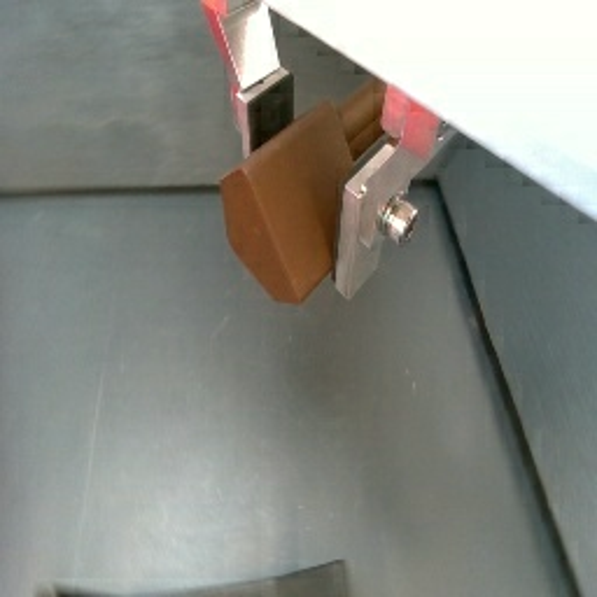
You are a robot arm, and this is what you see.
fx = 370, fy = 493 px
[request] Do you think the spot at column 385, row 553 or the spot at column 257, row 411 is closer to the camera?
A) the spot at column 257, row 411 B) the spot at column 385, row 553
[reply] B
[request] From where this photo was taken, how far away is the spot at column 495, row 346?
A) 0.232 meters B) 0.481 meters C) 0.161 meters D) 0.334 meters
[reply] A
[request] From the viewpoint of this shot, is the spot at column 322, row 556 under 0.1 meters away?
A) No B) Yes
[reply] A
